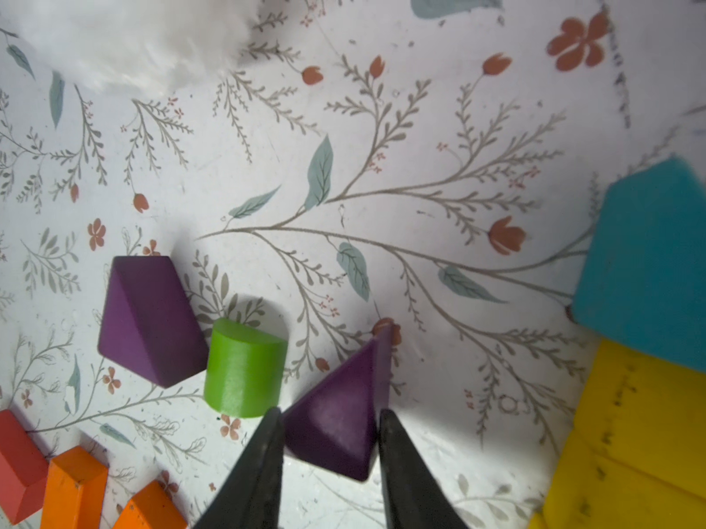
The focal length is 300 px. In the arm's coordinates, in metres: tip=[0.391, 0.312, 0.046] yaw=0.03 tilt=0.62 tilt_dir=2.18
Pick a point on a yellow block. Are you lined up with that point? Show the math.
Yellow block: pixel (652, 435)
Spot straight below the gripper: (332, 428)
Gap right in the picture ≈ 0.084 m
Gap up in the picture ≈ 0.006 m (measured parallel to the ground, though from here the point appears below the landing spot)
Picture right, in the arm's axes = (cos(yaw), sin(yaw)) = (cos(0.03), sin(0.03)) = (1.000, 0.030)
Picture up, in the arm's axes = (-sin(yaw), cos(yaw)) = (-0.030, 1.000)
Move = gap right × picture right + gap up × picture up = 0.084 × (1.000, 0.030) + 0.006 × (-0.030, 1.000) = (0.084, 0.009) m
Goal = tip + move = (0.391, 0.312) + (0.084, 0.009) = (0.475, 0.321) m
Distance to move = √(0.084² + 0.009²) = 0.084 m
Lined up (within 0.02 m)? 0.084 ≥ 0.02, so no
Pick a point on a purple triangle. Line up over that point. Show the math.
Purple triangle: pixel (336, 403)
Spot straight below the gripper: (332, 428)
Gap right in the picture ≈ 0.000 m
Gap up in the picture ≈ 0.007 m
Picture right, in the arm's axes = (cos(yaw), sin(yaw)) = (cos(0.03), sin(0.03)) = (1.000, 0.030)
Picture up, in the arm's axes = (-sin(yaw), cos(yaw)) = (-0.030, 1.000)
Move = gap right × picture right + gap up × picture up = 0.000 × (1.000, 0.030) + 0.007 × (-0.030, 1.000) = (0.000, 0.007) m
Goal = tip + move = (0.391, 0.312) + (0.000, 0.007) = (0.391, 0.319) m
Distance to move = √(0.000² + 0.007²) = 0.007 m
Lined up before the move (within 0.02 m)? 0.007 < 0.02, so yes
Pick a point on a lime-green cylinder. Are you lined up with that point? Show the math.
Lime-green cylinder: pixel (244, 366)
Spot straight below the gripper: (332, 428)
Gap right in the picture ≈ -0.043 m
Gap up in the picture ≈ 0.010 m
Picture right, in the arm's axes = (cos(yaw), sin(yaw)) = (cos(0.03), sin(0.03)) = (1.000, 0.030)
Picture up, in the arm's axes = (-sin(yaw), cos(yaw)) = (-0.030, 1.000)
Move = gap right × picture right + gap up × picture up = -0.043 × (1.000, 0.030) + 0.010 × (-0.030, 1.000) = (-0.043, 0.009) m
Goal = tip + move = (0.391, 0.312) + (-0.043, 0.009) = (0.348, 0.321) m
Distance to move = √((-0.043)² + 0.009²) = 0.044 m
Lined up (within 0.02 m)? 0.044 ≥ 0.02, so no
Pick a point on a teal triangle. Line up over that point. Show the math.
Teal triangle: pixel (667, 270)
Spot straight below the gripper: (332, 428)
Gap right in the picture ≈ 0.080 m
Gap up in the picture ≈ 0.047 m
Picture right, in the arm's axes = (cos(yaw), sin(yaw)) = (cos(0.03), sin(0.03)) = (1.000, 0.030)
Picture up, in the arm's axes = (-sin(yaw), cos(yaw)) = (-0.030, 1.000)
Move = gap right × picture right + gap up × picture up = 0.080 × (1.000, 0.030) + 0.047 × (-0.030, 1.000) = (0.079, 0.049) m
Goal = tip + move = (0.391, 0.312) + (0.079, 0.049) = (0.470, 0.361) m
Distance to move = √(0.079² + 0.049²) = 0.093 m
Lined up before the move (within 0.02 m)? 0.093 ≥ 0.02, so no
